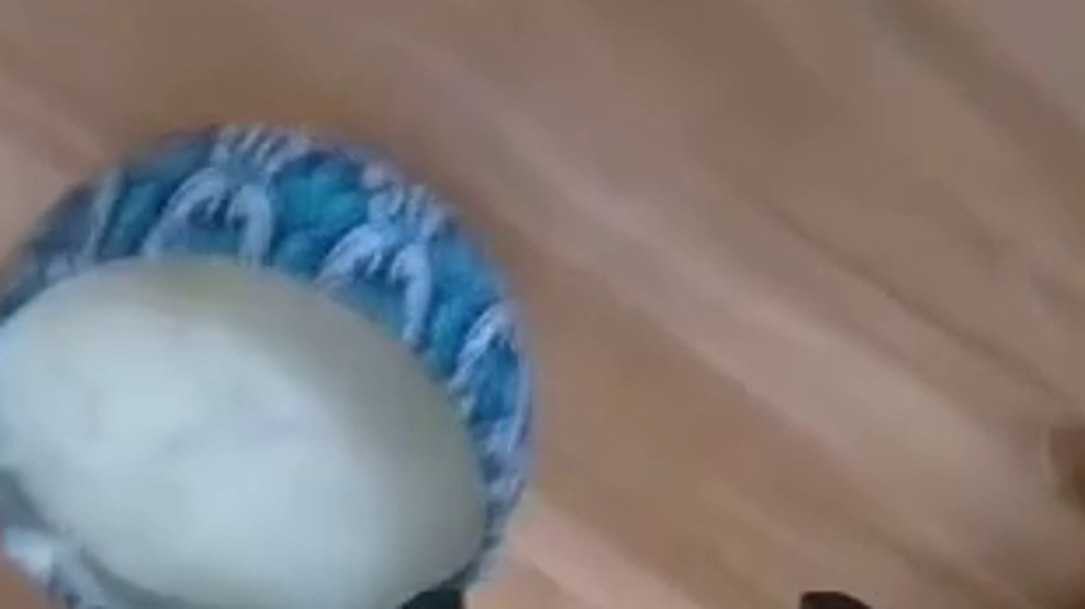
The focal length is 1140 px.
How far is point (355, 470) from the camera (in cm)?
13.4
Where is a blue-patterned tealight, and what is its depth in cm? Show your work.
Pixel: (243, 397)
Opposite edges: (1, 279), (509, 523)
Apparent span = sqrt((509 - 1)^2 + (523 - 279)^2) = 564 px
Physical span ≈ 6.3 cm
Distance from the camera = focal length * physical span / apparent span = 1140 * 6.3 / 564 = 12.7 cm
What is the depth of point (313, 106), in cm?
14.3
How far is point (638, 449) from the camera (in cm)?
17.3
